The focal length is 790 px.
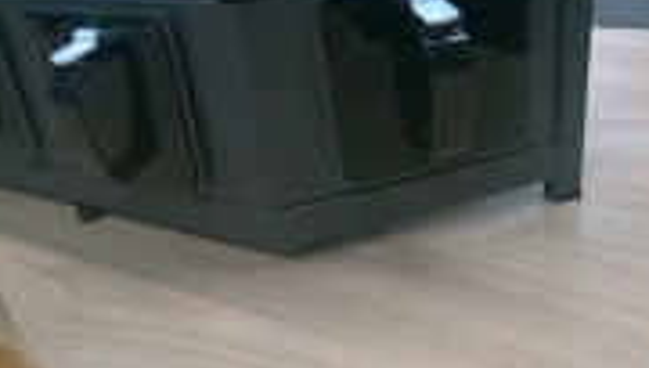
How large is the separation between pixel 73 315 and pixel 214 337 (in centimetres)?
6.7

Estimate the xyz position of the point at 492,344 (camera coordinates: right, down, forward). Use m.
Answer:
(0.058, 0.056, 0.277)

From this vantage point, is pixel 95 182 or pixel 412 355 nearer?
pixel 412 355

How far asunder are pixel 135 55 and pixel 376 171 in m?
0.10

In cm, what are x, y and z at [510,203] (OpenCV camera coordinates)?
(7.9, 0.9, 34.8)

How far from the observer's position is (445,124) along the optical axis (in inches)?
11.28

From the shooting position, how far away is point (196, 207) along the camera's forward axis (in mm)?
335

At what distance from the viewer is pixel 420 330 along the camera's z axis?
287mm

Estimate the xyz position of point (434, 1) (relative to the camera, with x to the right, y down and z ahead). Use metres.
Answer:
(0.036, -0.061, 0.278)

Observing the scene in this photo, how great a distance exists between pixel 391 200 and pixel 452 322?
0.192ft

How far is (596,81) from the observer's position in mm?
435

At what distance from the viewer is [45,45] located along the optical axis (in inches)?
12.77

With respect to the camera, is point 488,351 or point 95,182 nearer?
point 488,351

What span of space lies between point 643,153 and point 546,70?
88 millimetres

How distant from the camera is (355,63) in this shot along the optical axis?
288mm

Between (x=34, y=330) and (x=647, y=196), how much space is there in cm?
26.1

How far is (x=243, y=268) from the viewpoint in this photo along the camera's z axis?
1.088 feet

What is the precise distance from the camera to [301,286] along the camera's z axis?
31.7 centimetres

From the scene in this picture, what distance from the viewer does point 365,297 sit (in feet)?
1.01

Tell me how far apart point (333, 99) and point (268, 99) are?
2.4 centimetres
